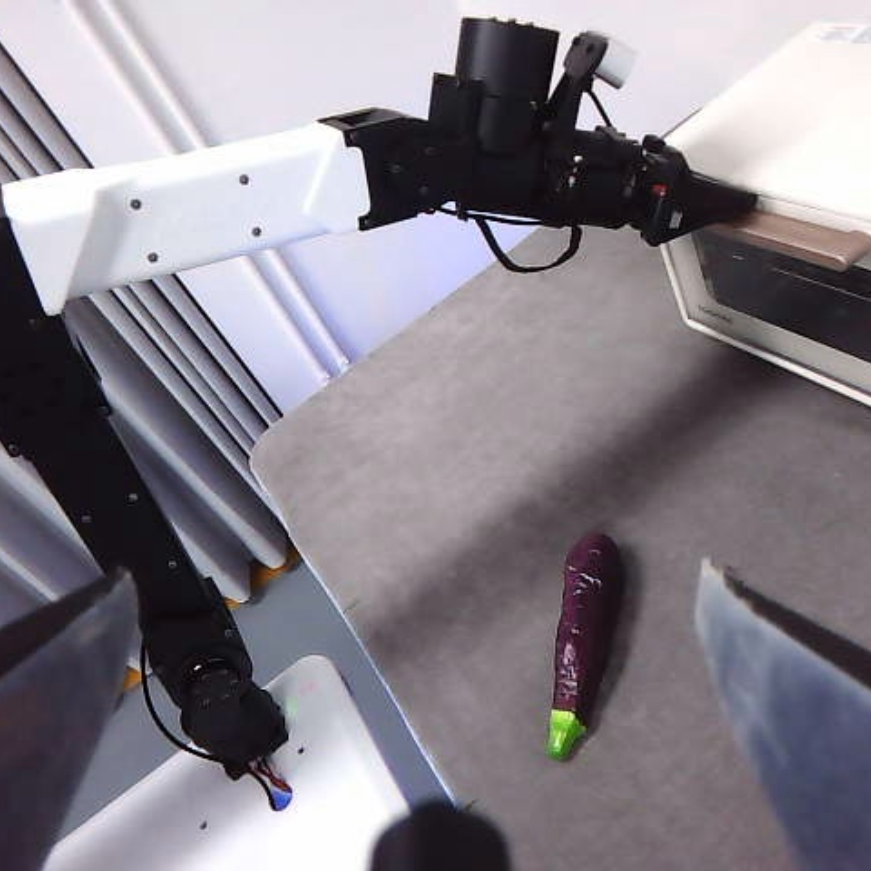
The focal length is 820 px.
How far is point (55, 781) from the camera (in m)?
0.05
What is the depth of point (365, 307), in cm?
165.3
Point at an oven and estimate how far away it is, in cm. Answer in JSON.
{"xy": [868, 238], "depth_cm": 50.1}
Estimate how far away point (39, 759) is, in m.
0.09
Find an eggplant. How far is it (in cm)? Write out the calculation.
Location: (581, 639)
Opposite edges: (556, 643), (612, 650)
Size in the image = √((612 − 556)² + (650 − 643)²) = 56 px
Physical size ≈ 4.1 cm
Distance = focal length × physical size / size in the image = 820 × 4.1 / 56 = 60.0 cm
